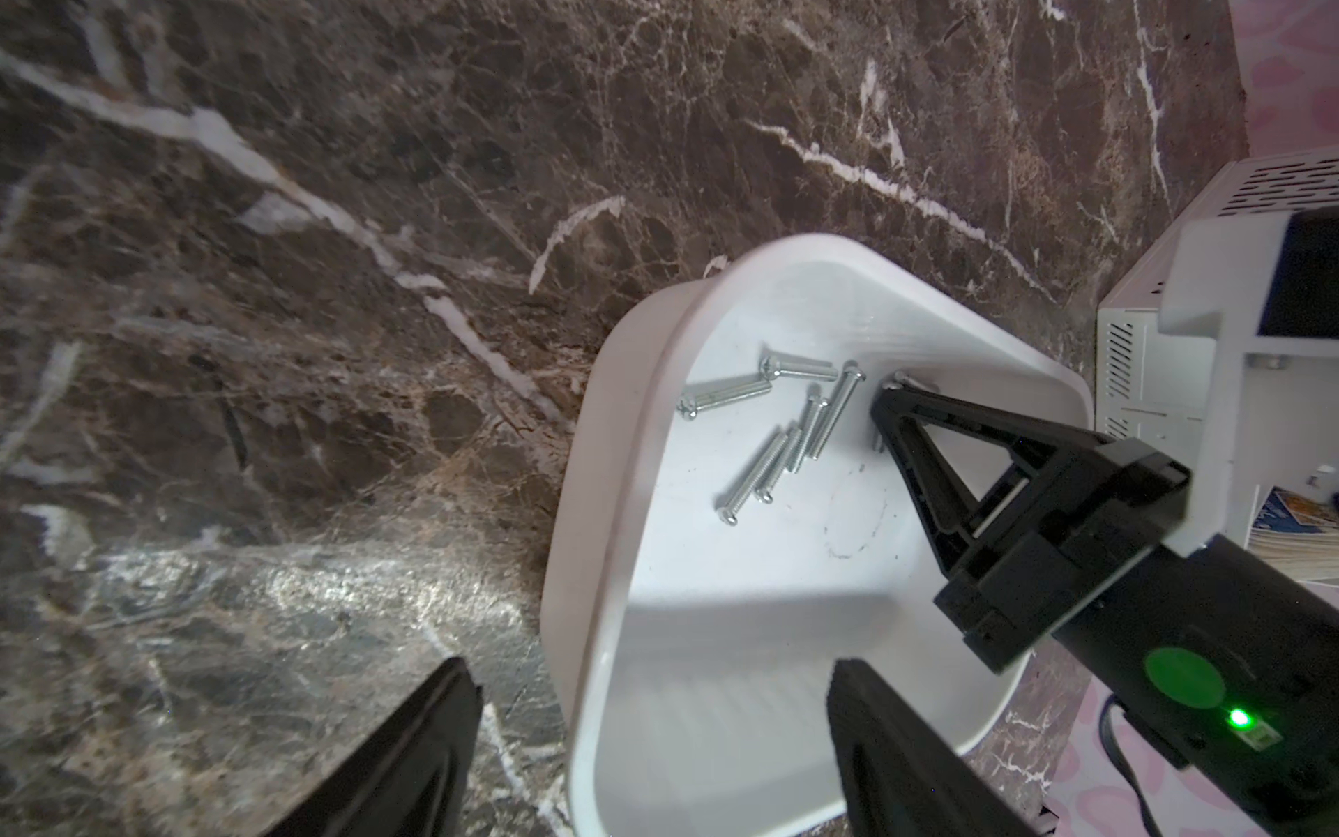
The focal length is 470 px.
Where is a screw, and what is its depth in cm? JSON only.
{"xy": [727, 510], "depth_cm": 19.1}
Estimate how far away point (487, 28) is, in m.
0.122
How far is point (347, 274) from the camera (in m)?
0.117
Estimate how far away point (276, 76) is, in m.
0.104
